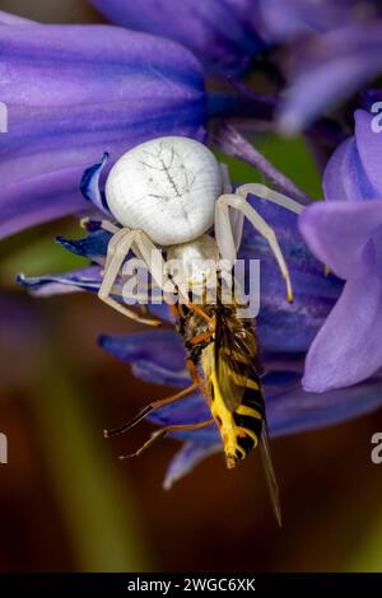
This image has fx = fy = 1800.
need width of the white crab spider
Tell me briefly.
Looks like 0.012 meters.
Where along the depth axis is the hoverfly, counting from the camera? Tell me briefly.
0.107 meters.
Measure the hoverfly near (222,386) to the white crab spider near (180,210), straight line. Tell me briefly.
Roughly 0.012 meters in a straight line.
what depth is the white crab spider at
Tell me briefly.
Looks like 0.112 meters.
